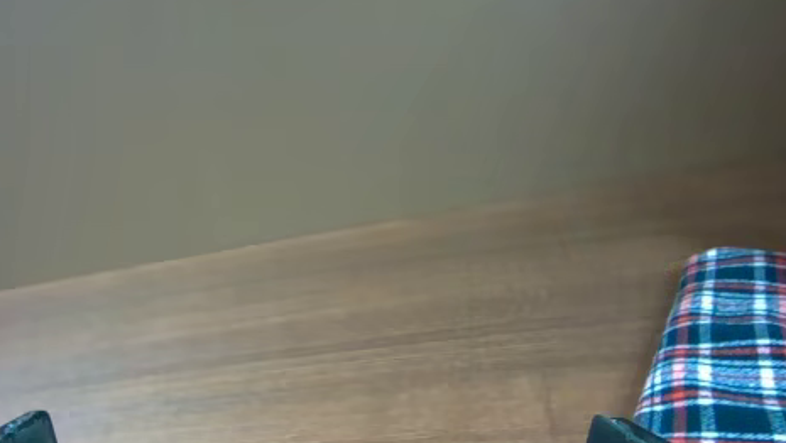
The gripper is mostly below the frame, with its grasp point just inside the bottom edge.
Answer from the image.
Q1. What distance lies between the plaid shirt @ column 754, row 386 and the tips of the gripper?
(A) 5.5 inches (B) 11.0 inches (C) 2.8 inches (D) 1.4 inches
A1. B

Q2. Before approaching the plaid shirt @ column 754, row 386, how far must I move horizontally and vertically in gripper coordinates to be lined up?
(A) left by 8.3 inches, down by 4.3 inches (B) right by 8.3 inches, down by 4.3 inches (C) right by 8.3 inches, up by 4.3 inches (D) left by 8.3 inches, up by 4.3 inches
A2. B

